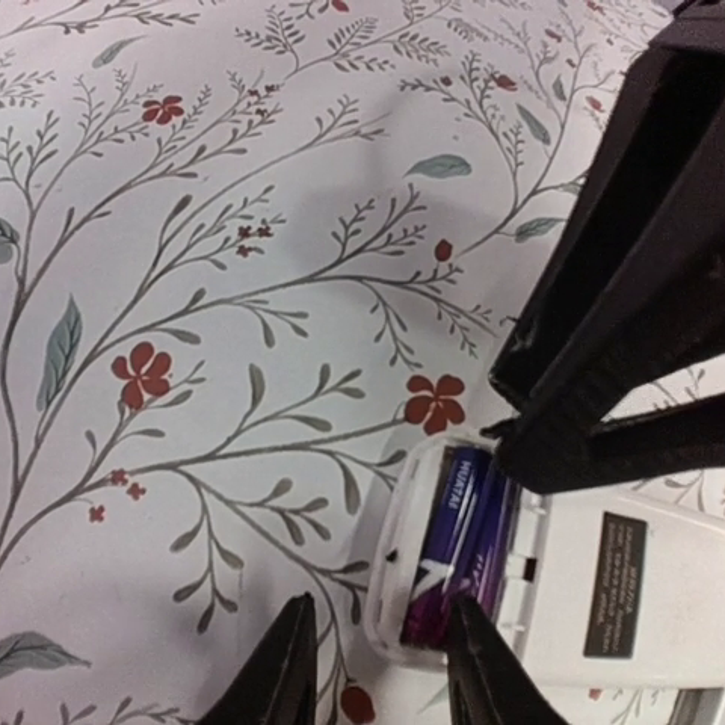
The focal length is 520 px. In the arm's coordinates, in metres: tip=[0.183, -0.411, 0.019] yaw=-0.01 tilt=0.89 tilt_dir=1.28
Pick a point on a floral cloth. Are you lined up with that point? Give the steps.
Floral cloth: at (228, 245)
Where the gripper would land if it went straight down: (378, 615)
Offset right in the picture ≈ -0.038 m
Offset up in the picture ≈ 0.090 m
Picture right, in the arm's axes = (cos(yaw), sin(yaw)) = (cos(-0.01), sin(-0.01)) = (1.000, -0.010)
Picture up, in the arm's axes = (-sin(yaw), cos(yaw)) = (0.010, 1.000)
Move = offset right × picture right + offset up × picture up = -0.038 × (1.000, -0.010) + 0.090 × (0.010, 1.000) = (-0.037, 0.090) m
New position = tip + move = (0.183, -0.411) + (-0.037, 0.090) = (0.146, -0.321) m
Length of the move = √((-0.037)² + 0.090²) = 0.097 m
Lined up (within 0.02 m)? 0.097 ≥ 0.02, so no
